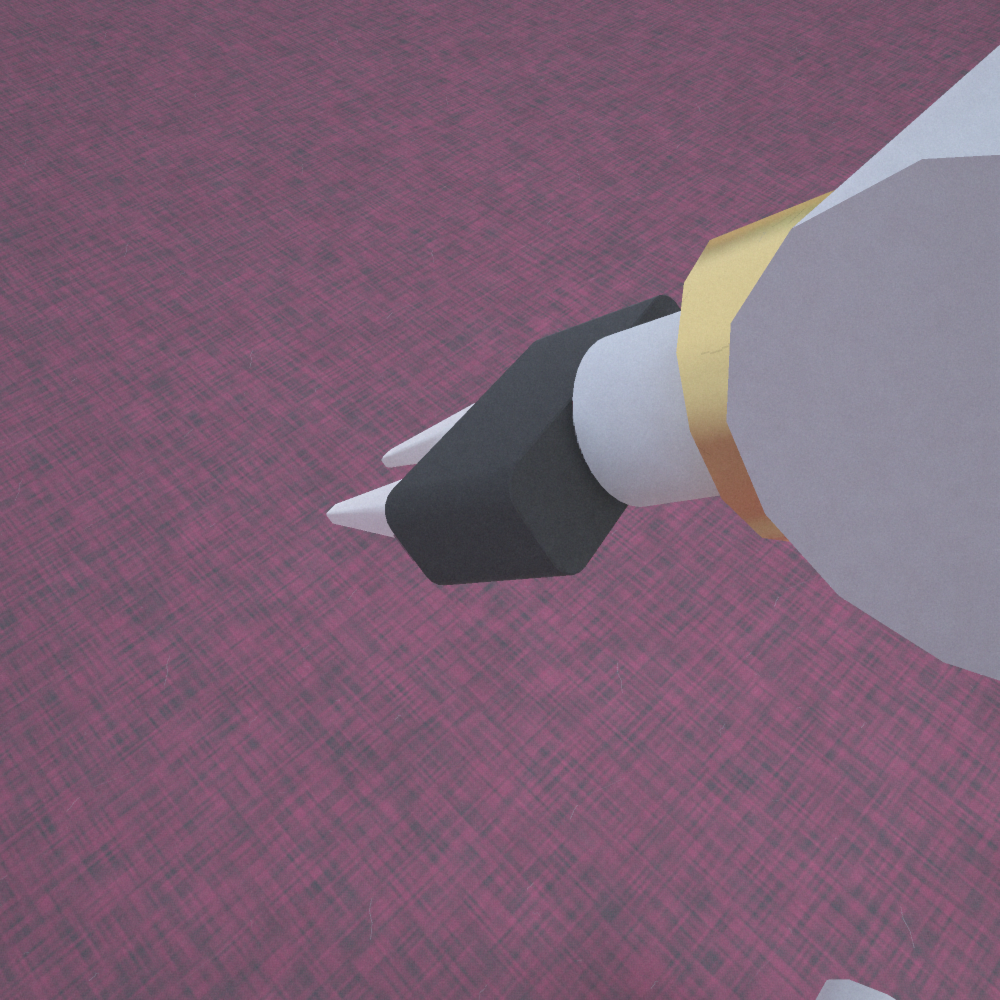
point (502, 402) distance from viewpoint (centimetres): 26
point (271, 68) ↔ point (789, 967) distance (centimetres): 130
point (792, 483)-to-point (271, 68) depth gap (centimetres): 113
